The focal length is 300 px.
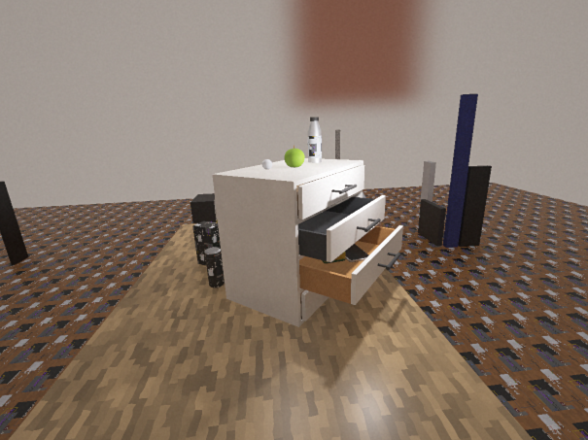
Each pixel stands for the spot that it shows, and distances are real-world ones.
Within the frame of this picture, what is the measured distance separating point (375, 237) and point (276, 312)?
1.463 ft

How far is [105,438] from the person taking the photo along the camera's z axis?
0.56 metres

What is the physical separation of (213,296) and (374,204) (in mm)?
601

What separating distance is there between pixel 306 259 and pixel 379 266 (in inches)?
9.37

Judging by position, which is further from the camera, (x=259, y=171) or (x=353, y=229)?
(x=259, y=171)

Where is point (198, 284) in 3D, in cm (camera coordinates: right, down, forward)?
(-33.8, 22.8, 108.8)

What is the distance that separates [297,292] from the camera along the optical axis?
80.5 centimetres

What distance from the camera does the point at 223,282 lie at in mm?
1065

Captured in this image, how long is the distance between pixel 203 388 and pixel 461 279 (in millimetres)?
2396

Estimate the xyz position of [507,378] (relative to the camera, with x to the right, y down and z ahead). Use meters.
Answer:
(1.078, 0.798, 1.517)

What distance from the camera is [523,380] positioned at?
150.1cm

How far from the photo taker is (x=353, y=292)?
72.5cm

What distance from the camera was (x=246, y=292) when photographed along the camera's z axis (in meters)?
0.92

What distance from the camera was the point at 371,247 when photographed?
1061 mm

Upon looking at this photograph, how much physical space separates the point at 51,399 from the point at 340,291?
660mm

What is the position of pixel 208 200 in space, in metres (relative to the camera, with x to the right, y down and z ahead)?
(-0.753, -0.172, 2.691)

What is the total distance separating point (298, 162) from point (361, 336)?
0.52 metres

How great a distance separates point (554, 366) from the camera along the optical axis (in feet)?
5.16

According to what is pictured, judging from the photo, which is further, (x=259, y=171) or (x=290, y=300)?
(x=259, y=171)

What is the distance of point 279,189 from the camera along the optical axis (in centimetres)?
74.5

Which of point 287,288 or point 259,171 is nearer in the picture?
point 287,288
